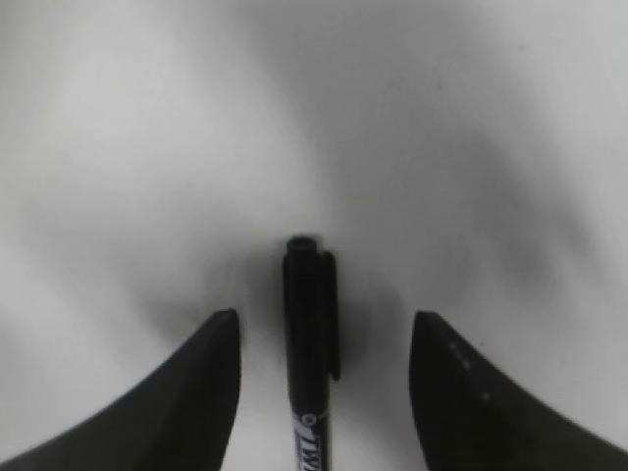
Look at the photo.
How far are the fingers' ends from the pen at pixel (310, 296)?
around 1.3 cm
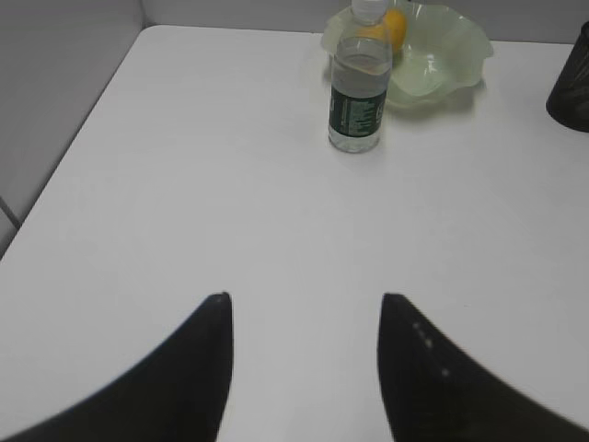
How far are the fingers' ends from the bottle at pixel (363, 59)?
around 36.5 cm
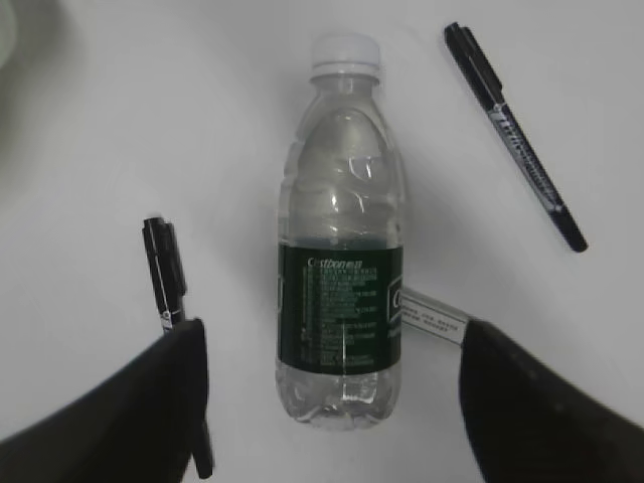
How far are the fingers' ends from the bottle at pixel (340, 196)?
around 10.3 cm
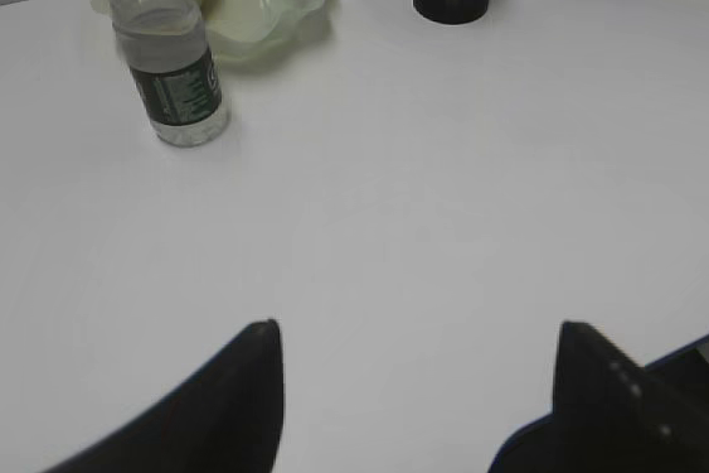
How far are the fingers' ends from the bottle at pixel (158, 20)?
around 37.3 cm
